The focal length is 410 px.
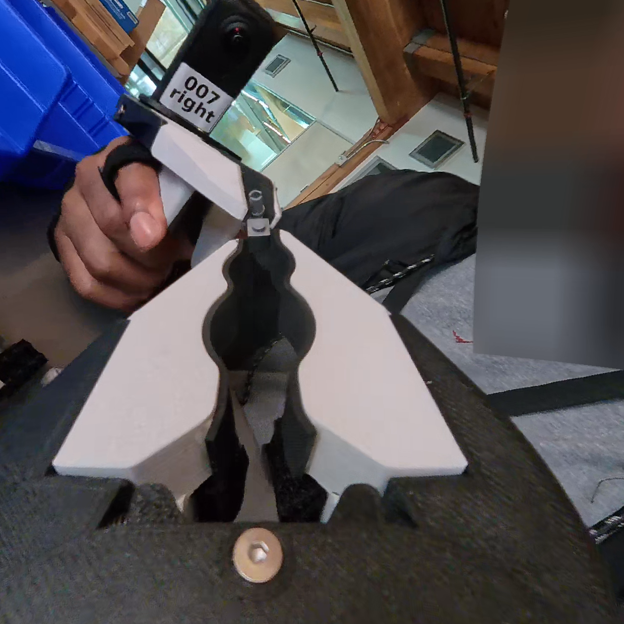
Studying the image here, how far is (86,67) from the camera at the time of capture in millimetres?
367

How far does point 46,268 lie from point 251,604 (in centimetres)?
27.3

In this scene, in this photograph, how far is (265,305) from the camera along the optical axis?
430mm

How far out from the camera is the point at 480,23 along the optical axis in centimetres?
338.3

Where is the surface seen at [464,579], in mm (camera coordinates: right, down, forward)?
(17, 31, 54)

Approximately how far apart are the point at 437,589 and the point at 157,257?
0.207 meters

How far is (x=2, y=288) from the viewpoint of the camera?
7.85 inches

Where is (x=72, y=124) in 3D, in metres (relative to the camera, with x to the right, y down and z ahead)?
(-0.249, -0.196, 0.373)

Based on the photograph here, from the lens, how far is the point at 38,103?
0.647ft

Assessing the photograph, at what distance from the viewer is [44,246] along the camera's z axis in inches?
10.40

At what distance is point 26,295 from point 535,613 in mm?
252

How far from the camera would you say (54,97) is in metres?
0.199

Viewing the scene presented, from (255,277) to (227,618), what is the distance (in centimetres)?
40.2

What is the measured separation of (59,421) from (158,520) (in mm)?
27

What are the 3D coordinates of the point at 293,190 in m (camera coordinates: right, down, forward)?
(-0.283, -1.522, 4.887)

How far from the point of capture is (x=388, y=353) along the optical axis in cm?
8.9

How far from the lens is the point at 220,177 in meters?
0.147
